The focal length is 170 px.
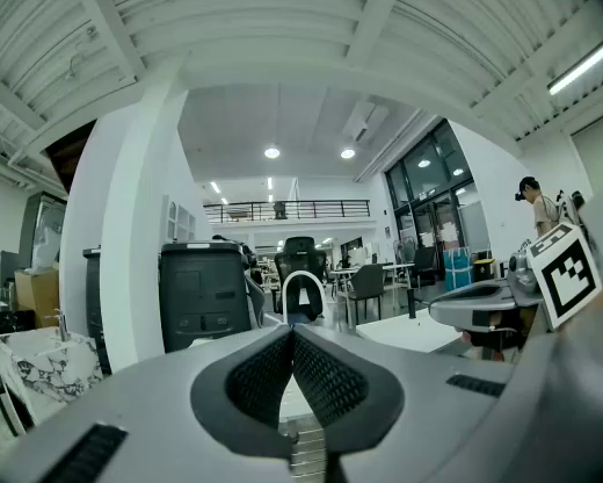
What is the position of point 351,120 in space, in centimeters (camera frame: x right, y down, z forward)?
(165.0, -382.4, 481.1)

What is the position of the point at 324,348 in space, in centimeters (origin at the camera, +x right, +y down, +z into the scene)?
(1.2, 5.4, 8.0)

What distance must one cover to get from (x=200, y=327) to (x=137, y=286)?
44.2 centimetres

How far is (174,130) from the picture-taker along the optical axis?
3.161 feet

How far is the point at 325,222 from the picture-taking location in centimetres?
651.1

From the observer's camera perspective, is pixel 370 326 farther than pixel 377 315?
No

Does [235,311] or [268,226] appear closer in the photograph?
[235,311]

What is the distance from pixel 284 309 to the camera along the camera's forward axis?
0.771m

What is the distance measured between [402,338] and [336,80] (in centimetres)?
186.0

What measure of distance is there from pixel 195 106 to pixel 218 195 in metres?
3.378

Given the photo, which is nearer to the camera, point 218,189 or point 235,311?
point 235,311

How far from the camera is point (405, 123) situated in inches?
173.71

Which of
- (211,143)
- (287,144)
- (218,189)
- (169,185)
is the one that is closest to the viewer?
(169,185)

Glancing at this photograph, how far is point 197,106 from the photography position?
3.566m

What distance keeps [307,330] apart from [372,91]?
6.436 ft

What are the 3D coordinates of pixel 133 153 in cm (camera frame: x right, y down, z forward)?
(-92.9, -49.4, 66.8)

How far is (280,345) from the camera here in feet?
0.302

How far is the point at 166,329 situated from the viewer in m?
0.818

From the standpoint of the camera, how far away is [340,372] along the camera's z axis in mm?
67

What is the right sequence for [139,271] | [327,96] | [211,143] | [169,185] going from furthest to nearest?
[211,143] → [327,96] → [169,185] → [139,271]

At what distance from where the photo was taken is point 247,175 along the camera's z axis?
6.297 metres

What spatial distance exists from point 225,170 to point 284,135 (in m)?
2.608

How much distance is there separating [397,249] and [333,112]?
5.113 metres
